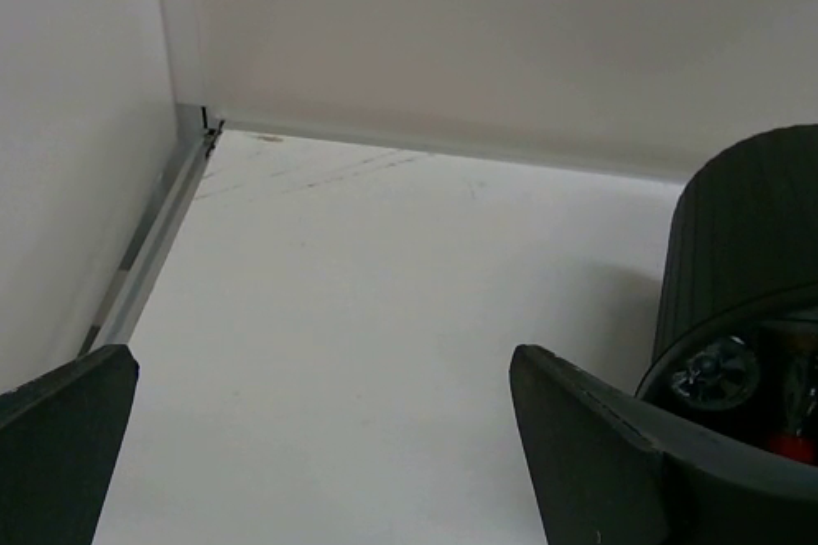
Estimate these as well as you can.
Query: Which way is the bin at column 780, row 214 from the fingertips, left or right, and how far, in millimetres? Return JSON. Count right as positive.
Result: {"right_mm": 263}
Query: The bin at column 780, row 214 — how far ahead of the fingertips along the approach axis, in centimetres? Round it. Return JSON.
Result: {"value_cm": 20}
